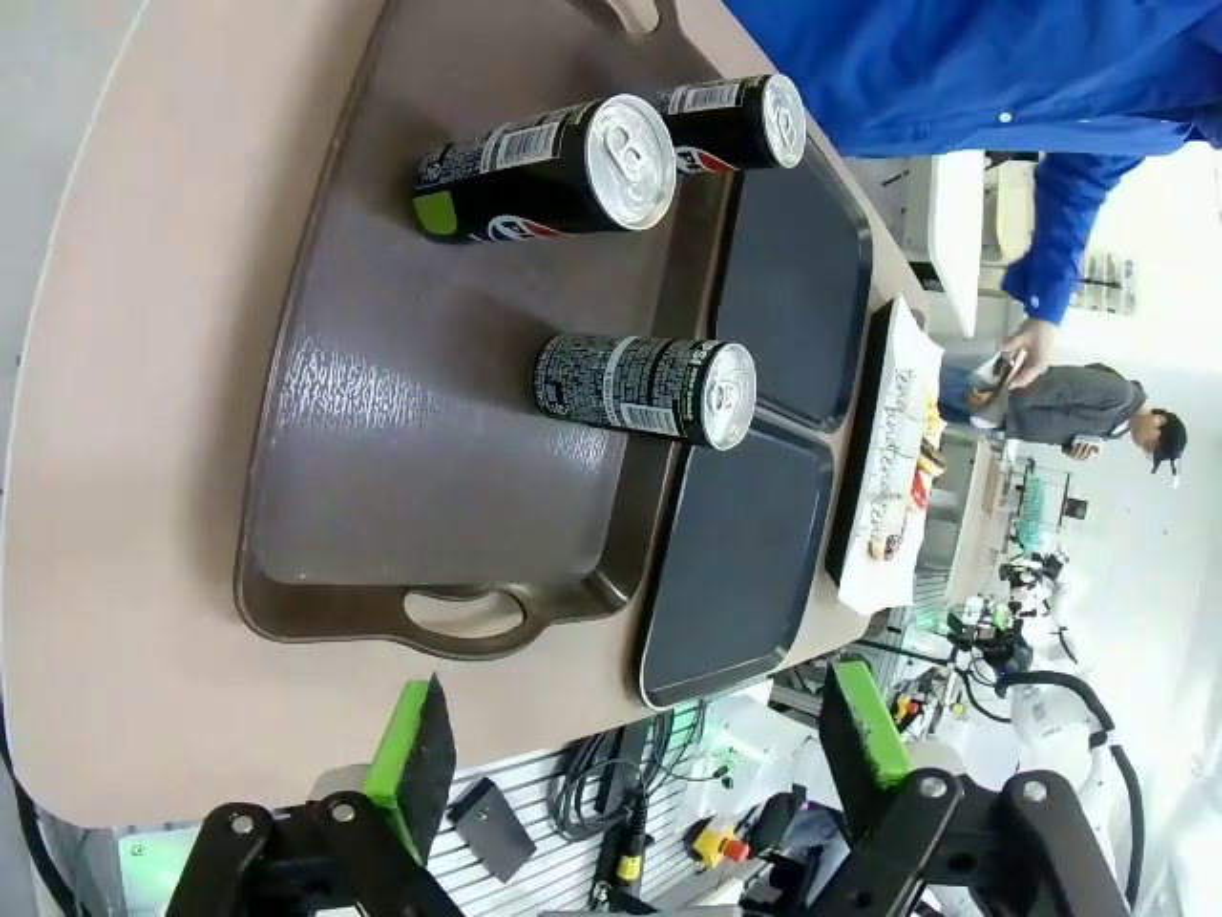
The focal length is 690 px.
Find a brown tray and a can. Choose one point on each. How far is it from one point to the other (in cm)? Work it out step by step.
Brown tray: at (409, 472), depth ≈ 33.2 cm
Can: at (684, 390), depth ≈ 31.1 cm
Difference in the image plane ≈ 13.8 cm
Depth difference = 33.2 − 31.1 = 2.1 cm
Straight-line distance = √(difference in the image plane² + depth difference²) = √(13.8² + 2.1²) = 14.0 cm
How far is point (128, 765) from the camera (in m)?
0.232
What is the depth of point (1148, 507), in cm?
336.3
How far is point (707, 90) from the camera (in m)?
0.322
